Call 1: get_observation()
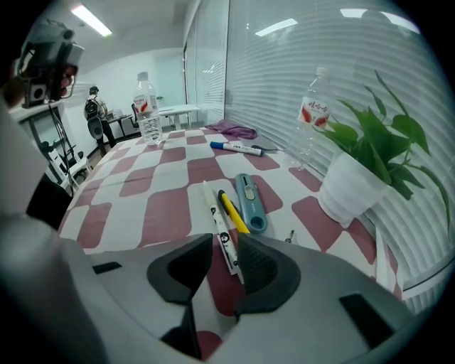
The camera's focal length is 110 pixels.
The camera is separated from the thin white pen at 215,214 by 5.2 inches.
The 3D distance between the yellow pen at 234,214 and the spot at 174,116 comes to 57.4 inches.
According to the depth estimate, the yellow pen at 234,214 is 5.0 inches from the camera.
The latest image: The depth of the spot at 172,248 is 2.5 inches.
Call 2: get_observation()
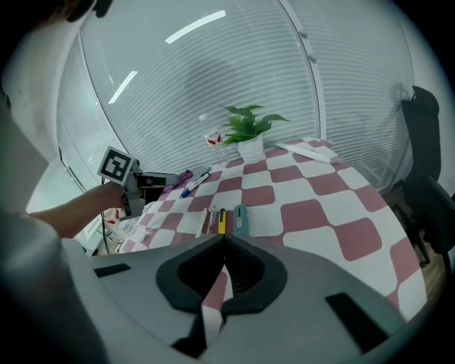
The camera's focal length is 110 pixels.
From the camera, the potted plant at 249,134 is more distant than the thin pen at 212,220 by 2.6 inches.
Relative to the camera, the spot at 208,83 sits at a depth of 13.7 inches.
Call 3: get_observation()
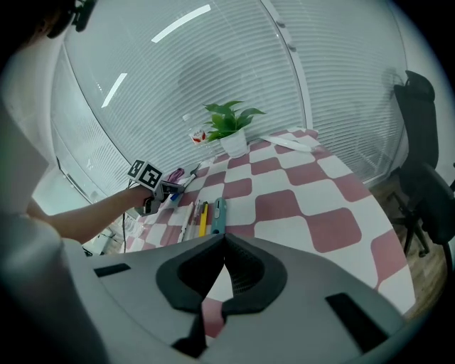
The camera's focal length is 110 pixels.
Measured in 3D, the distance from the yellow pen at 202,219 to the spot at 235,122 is 12.3 inches.
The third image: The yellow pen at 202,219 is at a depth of 9.8 inches.
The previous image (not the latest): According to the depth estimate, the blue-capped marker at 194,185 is 16.4 inches from the camera.
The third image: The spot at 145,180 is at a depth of 9.9 inches.
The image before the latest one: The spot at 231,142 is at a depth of 13.4 inches.
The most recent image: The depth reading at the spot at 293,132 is 14.6 inches.
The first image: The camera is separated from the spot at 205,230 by 4.7 inches.
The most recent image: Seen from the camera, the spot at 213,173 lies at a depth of 15.9 inches.
